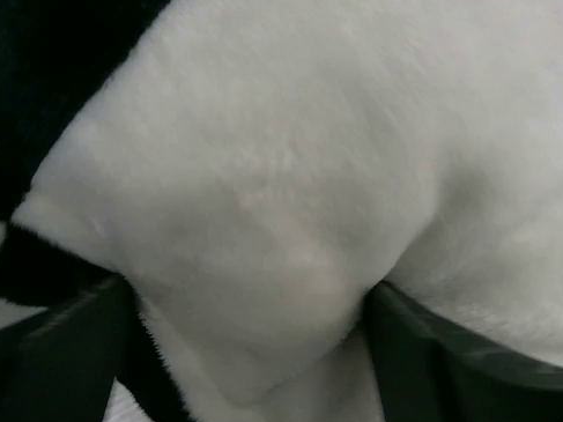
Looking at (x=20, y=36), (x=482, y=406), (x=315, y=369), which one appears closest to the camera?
(x=482, y=406)

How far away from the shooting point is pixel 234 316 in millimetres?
129

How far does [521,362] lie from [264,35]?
9.1cm

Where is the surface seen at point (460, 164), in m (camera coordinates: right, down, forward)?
(0.050, -0.013, 0.130)

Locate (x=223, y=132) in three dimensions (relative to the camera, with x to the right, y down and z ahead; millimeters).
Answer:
(-15, -20, 114)

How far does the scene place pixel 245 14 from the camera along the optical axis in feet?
0.369

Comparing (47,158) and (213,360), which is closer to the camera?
(47,158)

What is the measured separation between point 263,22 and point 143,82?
0.107ft

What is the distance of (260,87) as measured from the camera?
11.5 centimetres

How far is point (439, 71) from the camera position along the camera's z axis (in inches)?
4.90

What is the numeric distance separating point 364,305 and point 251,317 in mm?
37

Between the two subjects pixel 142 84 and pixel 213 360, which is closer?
pixel 142 84

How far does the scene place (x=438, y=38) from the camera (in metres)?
0.125

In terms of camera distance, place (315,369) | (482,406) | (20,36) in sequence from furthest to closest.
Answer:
(315,369) > (20,36) > (482,406)

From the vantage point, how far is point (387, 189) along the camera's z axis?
0.124 meters

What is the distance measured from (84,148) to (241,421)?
3.99 inches

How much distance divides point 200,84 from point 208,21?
1.5 centimetres

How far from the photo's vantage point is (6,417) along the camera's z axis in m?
0.077

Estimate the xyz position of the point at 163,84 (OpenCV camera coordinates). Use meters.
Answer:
(-0.029, -0.030, 0.110)

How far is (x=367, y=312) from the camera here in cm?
14.1

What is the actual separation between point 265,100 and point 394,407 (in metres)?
0.085

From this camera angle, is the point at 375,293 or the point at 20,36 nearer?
the point at 20,36

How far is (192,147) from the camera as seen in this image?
11.3 centimetres
